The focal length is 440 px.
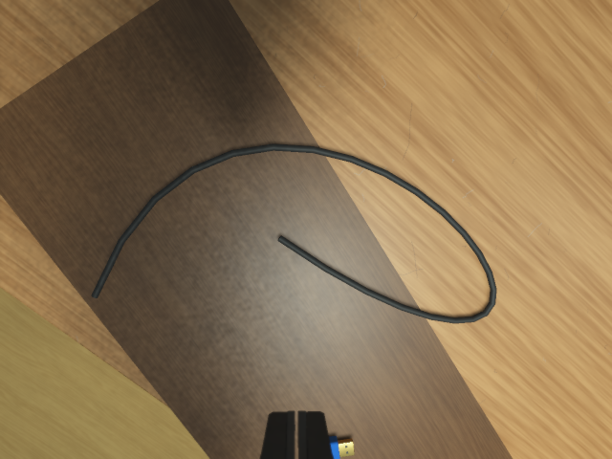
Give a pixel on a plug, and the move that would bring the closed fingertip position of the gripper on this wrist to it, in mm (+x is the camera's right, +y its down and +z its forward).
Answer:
[341,448], offset (31, 119, 222)

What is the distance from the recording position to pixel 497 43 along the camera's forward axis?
0.305 meters

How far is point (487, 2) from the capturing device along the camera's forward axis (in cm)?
30.0

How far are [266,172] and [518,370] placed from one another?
0.253 m

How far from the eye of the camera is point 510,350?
347 millimetres

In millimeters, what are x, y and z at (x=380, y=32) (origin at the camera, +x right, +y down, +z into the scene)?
(50, -134, 299)

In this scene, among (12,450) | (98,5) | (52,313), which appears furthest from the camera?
(12,450)

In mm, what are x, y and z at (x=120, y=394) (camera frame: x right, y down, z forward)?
(-552, 489, 1304)

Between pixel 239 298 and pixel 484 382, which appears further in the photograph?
pixel 484 382

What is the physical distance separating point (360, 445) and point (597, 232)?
24.7cm

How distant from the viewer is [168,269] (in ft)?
1.044

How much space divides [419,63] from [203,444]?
32.7 cm

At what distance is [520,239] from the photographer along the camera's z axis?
1.088ft

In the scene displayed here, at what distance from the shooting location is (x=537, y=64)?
30.9 cm

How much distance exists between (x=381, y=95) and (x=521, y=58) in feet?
0.335

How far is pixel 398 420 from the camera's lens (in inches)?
13.84

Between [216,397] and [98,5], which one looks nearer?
[98,5]

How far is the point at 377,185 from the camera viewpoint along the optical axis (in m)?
0.317
